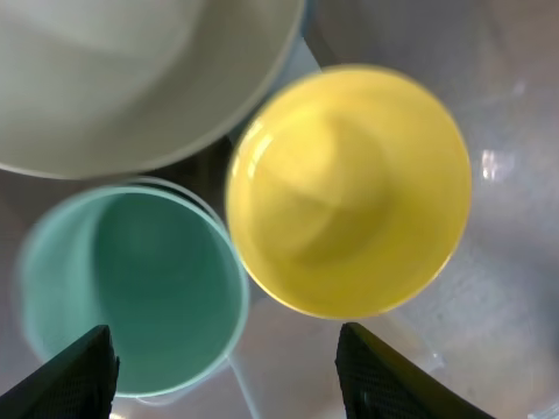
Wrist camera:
The fingertips would come level with the yellow bowl at (349,184) after a forward move of 5.4 in.
For alignment with the yellow bowl at (349,184), the direction of travel is right.
